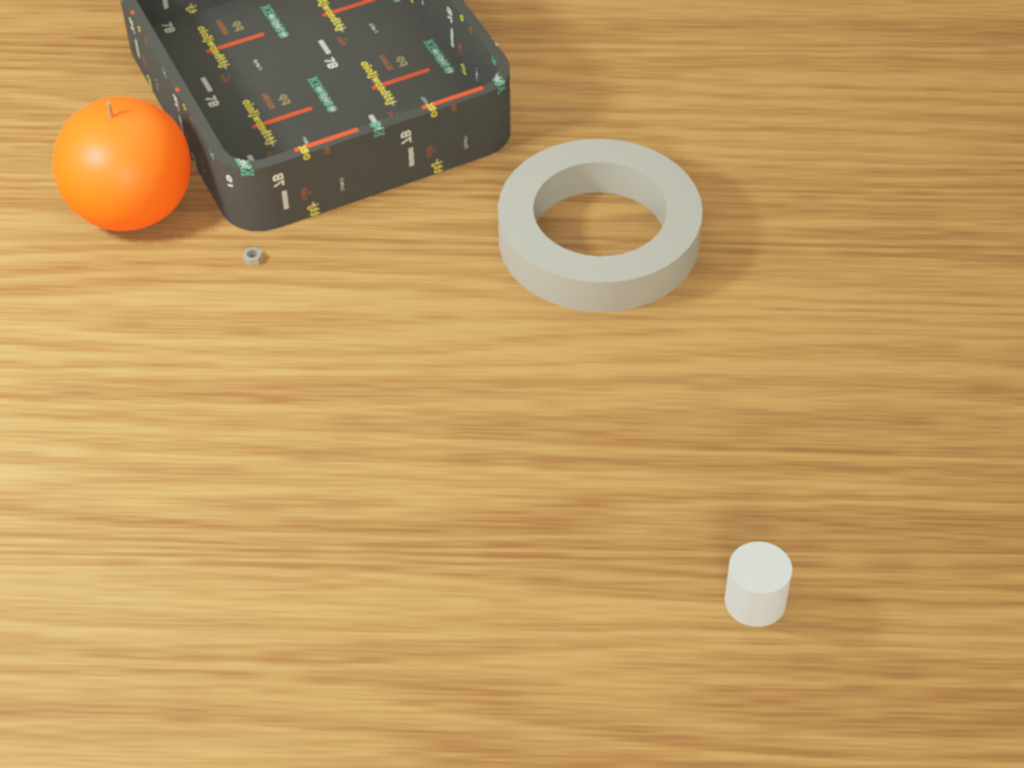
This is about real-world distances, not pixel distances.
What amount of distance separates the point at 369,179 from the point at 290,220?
0.052 metres

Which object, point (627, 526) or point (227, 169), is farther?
point (227, 169)

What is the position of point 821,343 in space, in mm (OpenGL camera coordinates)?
(170, 22, -1056)

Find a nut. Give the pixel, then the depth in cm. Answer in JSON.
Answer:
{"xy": [252, 253], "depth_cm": 110.2}

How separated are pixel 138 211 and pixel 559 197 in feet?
0.794

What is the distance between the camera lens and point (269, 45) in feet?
4.002

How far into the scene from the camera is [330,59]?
1210mm

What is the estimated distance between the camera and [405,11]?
48.83 inches

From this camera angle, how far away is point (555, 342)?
105.9 centimetres

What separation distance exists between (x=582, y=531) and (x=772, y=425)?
0.123m

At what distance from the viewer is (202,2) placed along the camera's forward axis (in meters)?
1.238

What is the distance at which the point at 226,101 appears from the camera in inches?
46.67

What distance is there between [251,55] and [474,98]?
0.580 feet

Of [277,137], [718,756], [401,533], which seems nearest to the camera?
[718,756]

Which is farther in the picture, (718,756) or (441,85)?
(441,85)

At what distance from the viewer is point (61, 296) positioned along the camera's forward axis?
1.085 m

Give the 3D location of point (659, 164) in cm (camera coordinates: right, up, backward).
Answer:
(8.5, 12.7, -111.5)

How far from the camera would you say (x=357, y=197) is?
1130 millimetres
